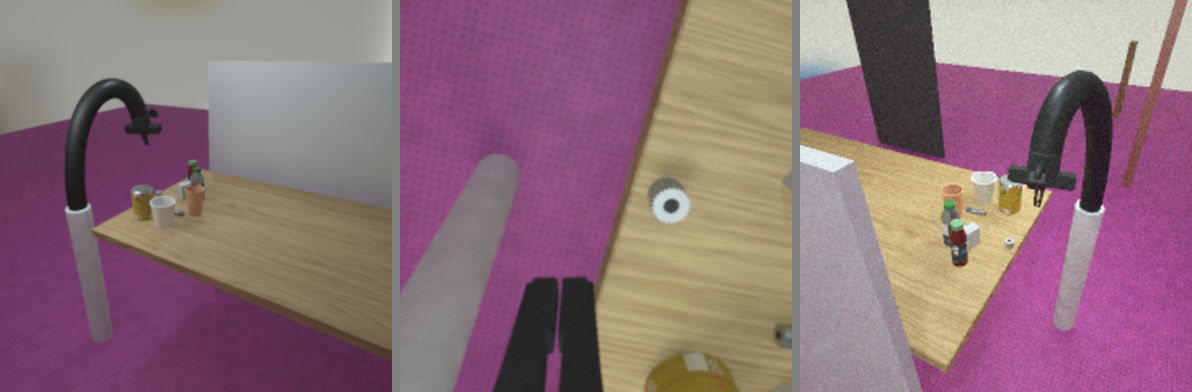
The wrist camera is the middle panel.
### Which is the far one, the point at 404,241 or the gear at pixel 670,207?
point at 404,241

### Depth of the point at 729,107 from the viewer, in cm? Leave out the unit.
29.1

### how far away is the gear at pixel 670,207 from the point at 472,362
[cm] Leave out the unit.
98.7

